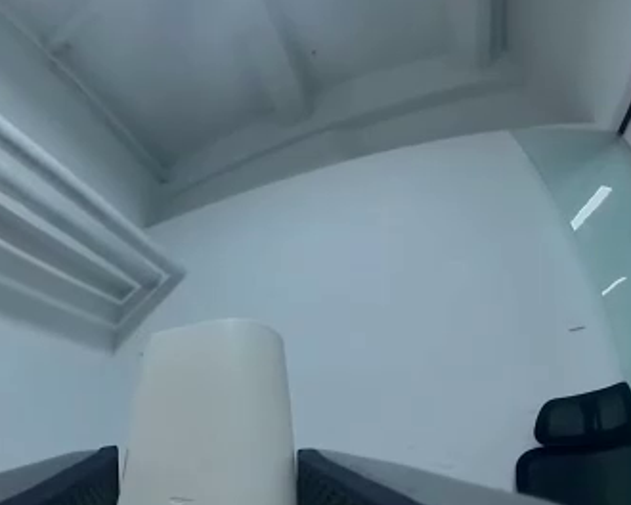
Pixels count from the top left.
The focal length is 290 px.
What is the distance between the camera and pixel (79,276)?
1.354 metres

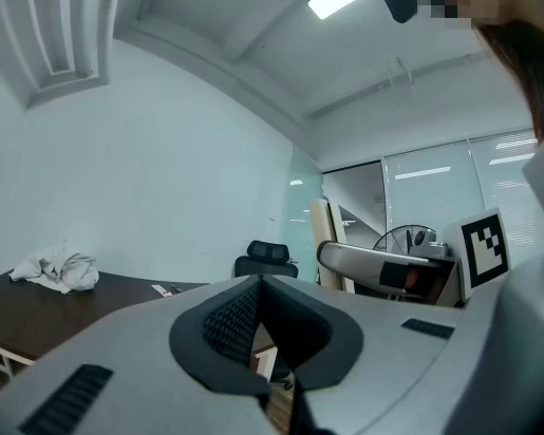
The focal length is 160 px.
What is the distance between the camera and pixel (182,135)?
1.087 metres

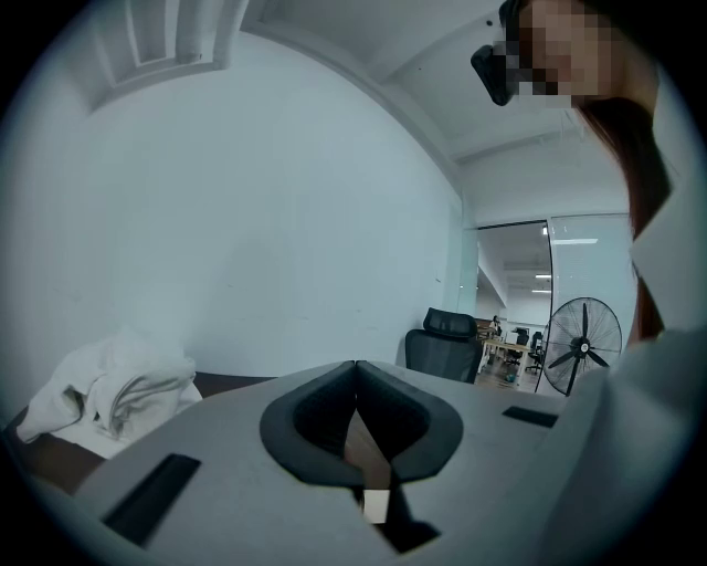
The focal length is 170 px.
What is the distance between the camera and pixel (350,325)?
0.806 metres

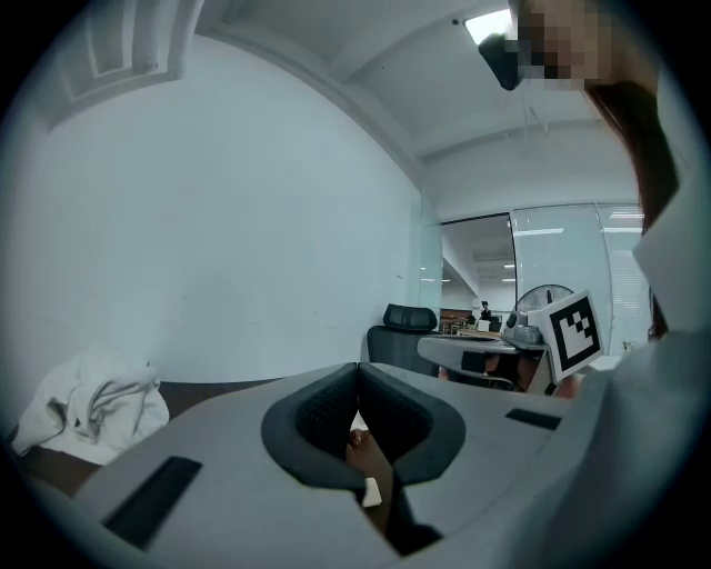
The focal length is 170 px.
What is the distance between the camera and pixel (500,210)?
1.673 metres

